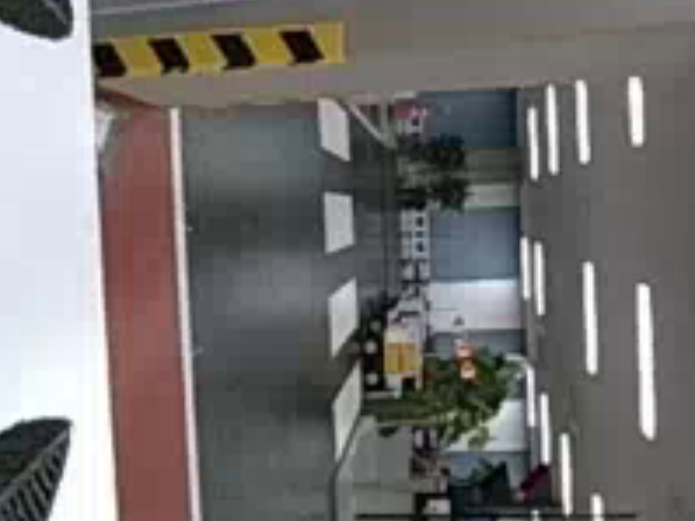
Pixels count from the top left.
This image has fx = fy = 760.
How much distance separates the camera from the surface at (693, 291)? Use m. No need to be exact. Answer: 5.0 m
Checking: how far is the surface at (120, 326) from my camera right now? Use m. No need to be exact. Answer: 2.6 m
the depth at the surface at (424, 211)? Use m. No need to be exact. Answer: 12.6 m
Quick one: depth of the surface at (651, 340)? Use m. No need to be exact. Answer: 6.1 m
I wonder if the surface at (672, 403) is further away from the camera than the surface at (441, 19). Answer: yes
